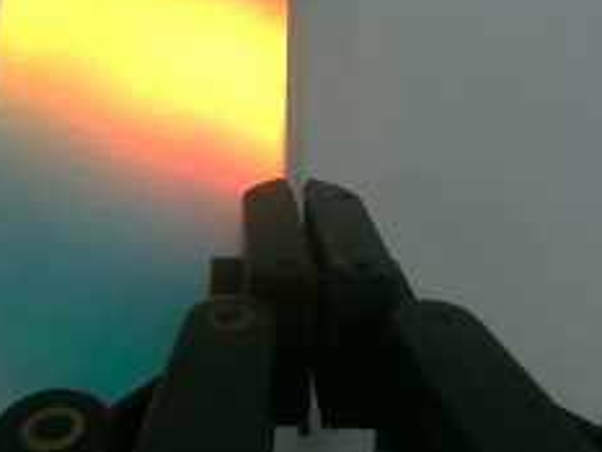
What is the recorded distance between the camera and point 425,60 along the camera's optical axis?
4.88 inches

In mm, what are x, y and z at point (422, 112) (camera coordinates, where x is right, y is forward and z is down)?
(26, 123, -25)

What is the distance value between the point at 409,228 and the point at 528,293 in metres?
0.026

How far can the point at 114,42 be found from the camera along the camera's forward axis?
100 mm

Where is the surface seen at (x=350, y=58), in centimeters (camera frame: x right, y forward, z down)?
(1.1, 12.4, -3.7)

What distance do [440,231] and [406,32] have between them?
44 mm

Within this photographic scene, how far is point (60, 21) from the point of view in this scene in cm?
10.1

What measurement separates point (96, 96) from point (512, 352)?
0.309 feet

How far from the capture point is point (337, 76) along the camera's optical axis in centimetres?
12.4

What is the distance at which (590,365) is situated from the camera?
11.6 cm

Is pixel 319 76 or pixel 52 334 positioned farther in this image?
pixel 319 76

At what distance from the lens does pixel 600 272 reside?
0.388ft

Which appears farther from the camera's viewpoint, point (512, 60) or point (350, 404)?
point (512, 60)

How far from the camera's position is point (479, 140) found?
0.122 metres

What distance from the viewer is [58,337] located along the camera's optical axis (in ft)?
0.306

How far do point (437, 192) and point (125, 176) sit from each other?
0.210 ft

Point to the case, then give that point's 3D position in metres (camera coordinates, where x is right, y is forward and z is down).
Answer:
[125,151], at (-0.031, 0.097, -0.013)

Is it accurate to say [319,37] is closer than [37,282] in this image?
No
